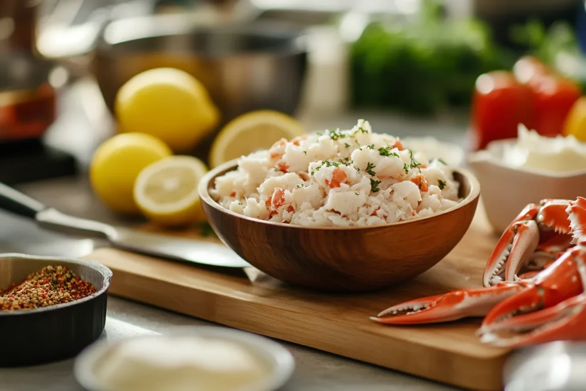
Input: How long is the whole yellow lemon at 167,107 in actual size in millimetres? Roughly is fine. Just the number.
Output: 88
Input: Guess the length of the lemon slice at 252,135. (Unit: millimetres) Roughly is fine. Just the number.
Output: 73
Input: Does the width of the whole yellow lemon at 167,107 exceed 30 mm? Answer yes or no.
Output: yes
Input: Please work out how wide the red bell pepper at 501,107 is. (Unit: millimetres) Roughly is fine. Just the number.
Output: 72
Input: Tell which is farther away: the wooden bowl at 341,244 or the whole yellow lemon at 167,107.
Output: whole yellow lemon
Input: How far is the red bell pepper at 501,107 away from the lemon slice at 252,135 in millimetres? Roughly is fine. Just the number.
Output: 243
